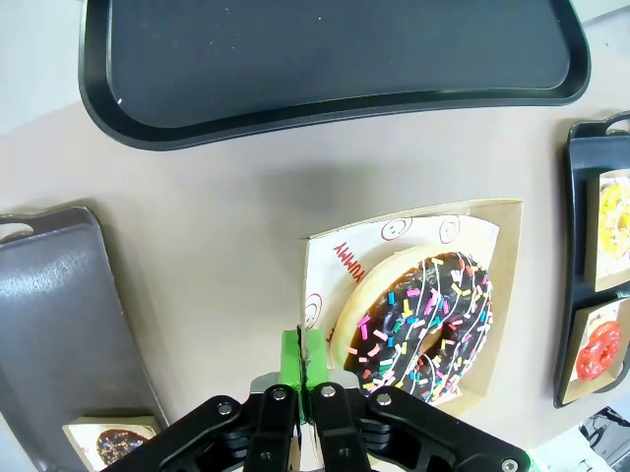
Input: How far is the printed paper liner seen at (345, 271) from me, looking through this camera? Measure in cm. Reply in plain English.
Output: The printed paper liner seen at (345, 271) has a depth from the camera of 14.9 cm.
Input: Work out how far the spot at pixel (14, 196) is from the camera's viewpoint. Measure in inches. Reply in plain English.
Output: The depth of the spot at pixel (14, 196) is 11.2 in.
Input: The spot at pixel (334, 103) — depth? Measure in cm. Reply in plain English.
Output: Measured from the camera, the spot at pixel (334, 103) is 29.9 cm away.
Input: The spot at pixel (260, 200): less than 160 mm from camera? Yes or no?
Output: no
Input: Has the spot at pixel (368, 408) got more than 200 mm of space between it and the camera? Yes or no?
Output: no
